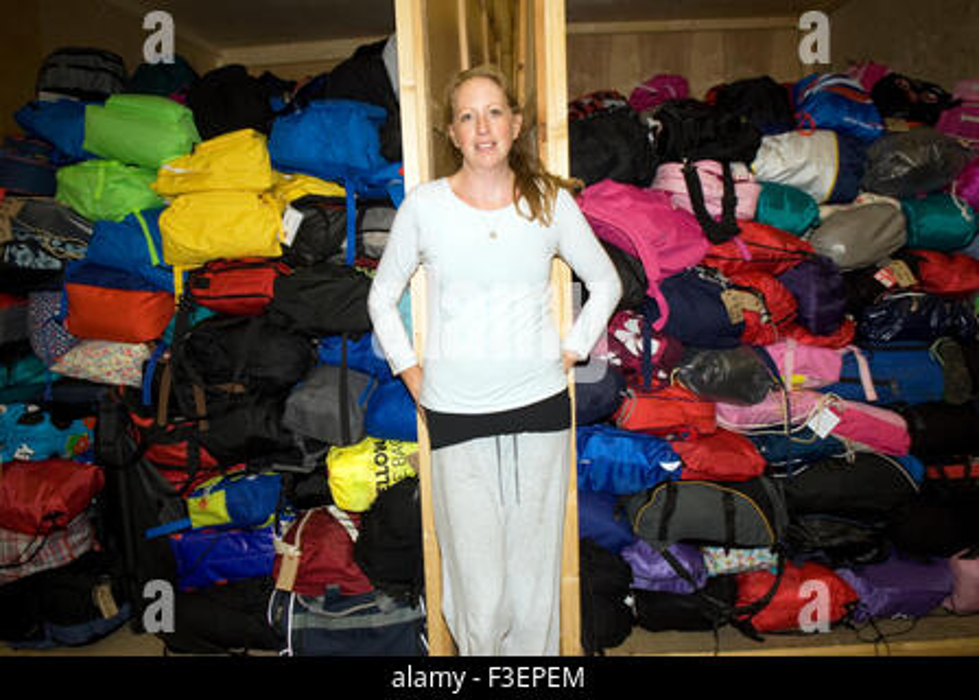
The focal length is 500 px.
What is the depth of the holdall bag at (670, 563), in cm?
206.2
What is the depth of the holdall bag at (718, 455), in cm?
202.1
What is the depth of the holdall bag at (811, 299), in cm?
202.3
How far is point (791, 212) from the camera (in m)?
2.06
